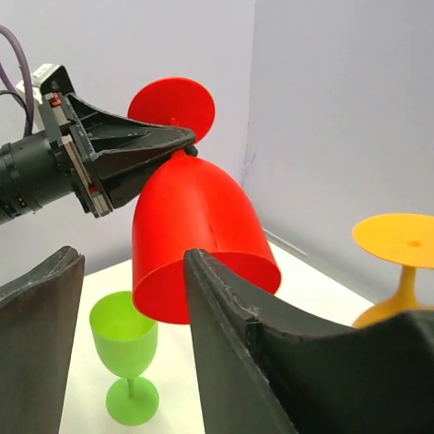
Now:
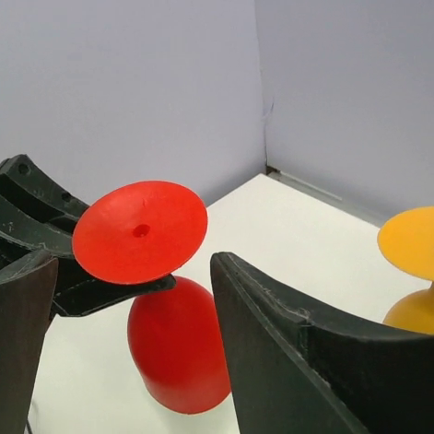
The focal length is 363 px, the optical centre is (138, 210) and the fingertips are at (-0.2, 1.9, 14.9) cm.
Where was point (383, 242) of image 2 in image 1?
[356, 235]
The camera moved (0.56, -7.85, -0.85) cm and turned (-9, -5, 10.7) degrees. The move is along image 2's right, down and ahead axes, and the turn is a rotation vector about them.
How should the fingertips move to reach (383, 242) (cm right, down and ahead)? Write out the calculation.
In image 1: (356, 235)
Lens distortion: small
Corrected for the turn = (356, 235) rotated by (9, 5, -10.7) degrees = (400, 131)
Disparity in y = 131 - 242 = -111 px
Pixels from centre = 131 - 210 = -79 px
Depth = (focal length · move down - pixels from centre · move ahead) / disparity = (363 · (-7.85) - (-79) · (-0.85)) / (-111) = (-2849.55 - 67.15) / (-111) = -2916.7 / (-111) = 26.3 cm
Right of the camera ≈ 18.0 cm
Down from the camera ≈ 2.3 cm
From the fingertips = (right, down, depth) - fingertips = (18.0, 2.3, 26.3) - (-0.2, 1.9, 14.9) = (18.2, 0.4, 11.4) cm
Would the fingertips close on that exact spot? no
